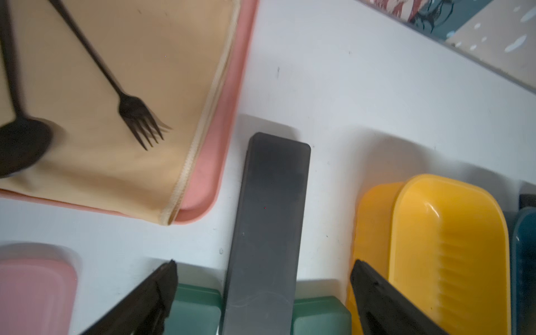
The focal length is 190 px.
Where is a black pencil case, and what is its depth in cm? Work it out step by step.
Location: (269, 232)
Endpoints: (233, 232), (300, 240)
Apparent size = sqrt((300 - 233)**2 + (240 - 232)**2) = 67 px
Physical size ~ 7.2 cm
Distance = focal length * physical size / apparent size = 190 * 7.2 / 67 = 20.4 cm
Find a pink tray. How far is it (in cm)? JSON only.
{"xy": [220, 116], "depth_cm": 21.0}
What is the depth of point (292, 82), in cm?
23.9
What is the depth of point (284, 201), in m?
0.20
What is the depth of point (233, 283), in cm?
18.0
